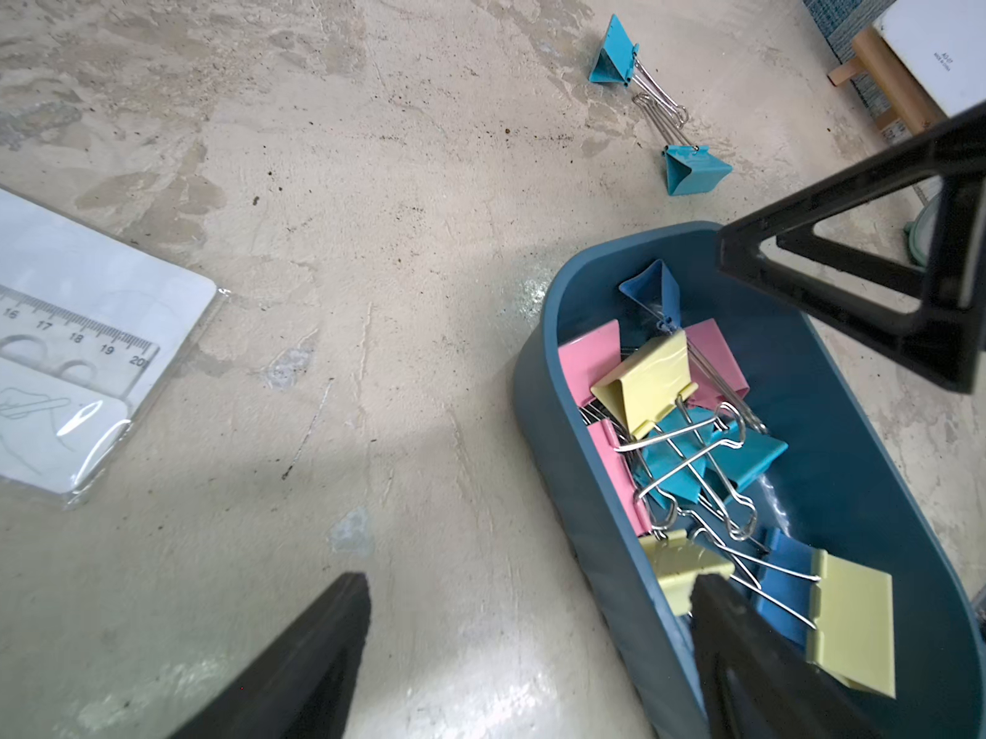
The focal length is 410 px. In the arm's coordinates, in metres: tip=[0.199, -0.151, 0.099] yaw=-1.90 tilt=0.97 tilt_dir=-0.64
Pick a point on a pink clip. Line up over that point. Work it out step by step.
Pink clip: pixel (704, 334)
Where the gripper would land: (456, 583)
Gap right in the picture ~ 0.128 m
Gap up in the picture ~ 0.119 m
Picture right, in the arm's axes = (cos(yaw), sin(yaw)) = (cos(-1.90), sin(-1.90)) = (-0.323, -0.946)
Picture up, in the arm's axes = (-sin(yaw), cos(yaw)) = (0.946, -0.323)
Move = gap right * picture right + gap up * picture up = 0.128 * (-0.323, -0.946) + 0.119 * (0.946, -0.323) = (0.071, -0.160) m
Target = tip + move = (0.199, -0.151) + (0.071, -0.160) = (0.270, -0.311) m
Length of the move = sqrt(0.071**2 + (-0.160)**2) = 0.175 m
Lined up before the move (within 0.02 m)? 0.175 >= 0.02, so no
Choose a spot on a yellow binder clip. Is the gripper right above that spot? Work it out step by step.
Yellow binder clip: pixel (638, 391)
Where the gripper would land: (456, 583)
Gap right in the picture ~ 0.077 m
Gap up in the picture ~ 0.078 m
Picture right, in the arm's axes = (cos(yaw), sin(yaw)) = (cos(-1.90), sin(-1.90)) = (-0.323, -0.946)
Picture up, in the arm's axes = (-sin(yaw), cos(yaw)) = (0.946, -0.323)
Move = gap right * picture right + gap up * picture up = 0.077 * (-0.323, -0.946) + 0.078 * (0.946, -0.323) = (0.049, -0.098) m
Target = tip + move = (0.199, -0.151) + (0.049, -0.098) = (0.248, -0.249) m
Length of the move = sqrt(0.049**2 + (-0.098)**2) = 0.110 m
Lined up (within 0.02 m)? 0.110 >= 0.02, so no
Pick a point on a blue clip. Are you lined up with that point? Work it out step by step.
Blue clip: pixel (696, 170)
Where the gripper would land: (456, 583)
Gap right in the picture ~ 0.151 m
Gap up in the picture ~ 0.251 m
Picture right, in the arm's axes = (cos(yaw), sin(yaw)) = (cos(-1.90), sin(-1.90)) = (-0.323, -0.946)
Picture up, in the arm's axes = (-sin(yaw), cos(yaw)) = (0.946, -0.323)
Move = gap right * picture right + gap up * picture up = 0.151 * (-0.323, -0.946) + 0.251 * (0.946, -0.323) = (0.189, -0.224) m
Target = tip + move = (0.199, -0.151) + (0.189, -0.224) = (0.388, -0.375) m
Length of the move = sqrt(0.189**2 + (-0.224)**2) = 0.293 m
Lined up (within 0.02 m)? 0.293 >= 0.02, so no
